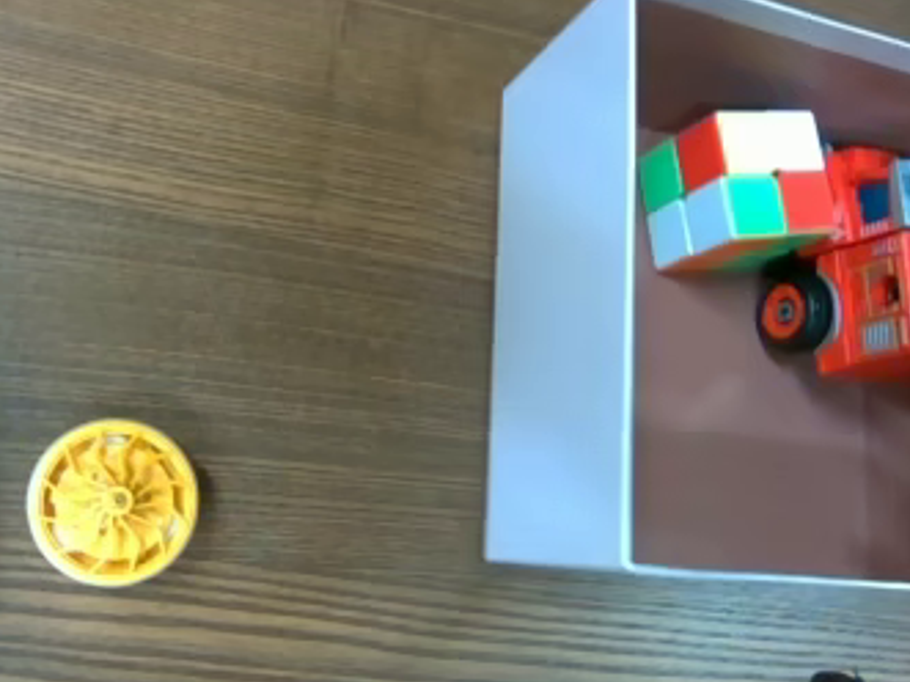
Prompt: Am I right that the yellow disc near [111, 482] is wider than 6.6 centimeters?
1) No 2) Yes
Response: 1

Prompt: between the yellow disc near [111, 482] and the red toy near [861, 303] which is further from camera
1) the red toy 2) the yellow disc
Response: 1

